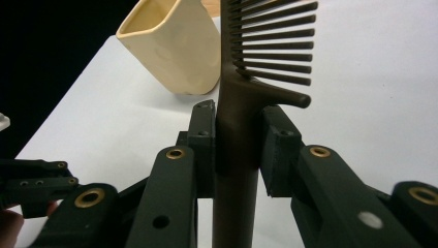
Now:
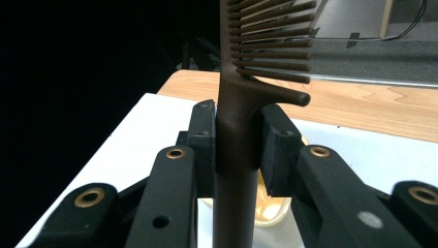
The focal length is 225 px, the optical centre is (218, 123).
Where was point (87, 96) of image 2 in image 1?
[69, 69]
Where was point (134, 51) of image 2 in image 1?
[109, 24]
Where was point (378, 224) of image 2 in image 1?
on the gripper
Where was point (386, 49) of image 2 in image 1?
out of view
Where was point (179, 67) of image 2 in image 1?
hidden
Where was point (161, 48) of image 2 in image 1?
hidden
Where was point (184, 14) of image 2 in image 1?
out of view
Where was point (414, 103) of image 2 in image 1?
out of view
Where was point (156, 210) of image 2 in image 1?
on the gripper
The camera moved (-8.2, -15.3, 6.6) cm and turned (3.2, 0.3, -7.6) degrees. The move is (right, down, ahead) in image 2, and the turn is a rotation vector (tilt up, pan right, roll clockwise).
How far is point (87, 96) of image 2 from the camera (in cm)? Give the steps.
Match in image 1: (69, 69)
Lens distortion: small
Without the rotation = (69, 69) rotated by (-3.2, -0.3, 7.6) degrees = (77, 63)
Disparity in y = 63 − 96 = -33 px
Pixels from centre = 63 − 123 = -60 px
Depth = (focal length × move down − pixels from centre × move ahead) ÷ disparity = (225 × (-15.3) − (-60) × 6.6) ÷ (-33) = (-3442.5 − (-396)) ÷ (-33) = -3046.5 ÷ (-33) = 92.3 cm
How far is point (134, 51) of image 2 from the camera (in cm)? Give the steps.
Match in image 1: (109, 24)
Lens distortion: small
Without the rotation = (109, 24) rotated by (-3.2, -0.3, 7.6) degrees = (123, 25)
Disparity in y = 25 − 51 = -26 px
Pixels from centre = 25 − 123 = -98 px
Depth = (focal length × move down − pixels from centre × move ahead) ÷ disparity = (225 × (-15.3) − (-98) × 6.6) ÷ (-26) = (-3442.5 − (-646.8)) ÷ (-26) = -2795.7 ÷ (-26) = 107.5 cm
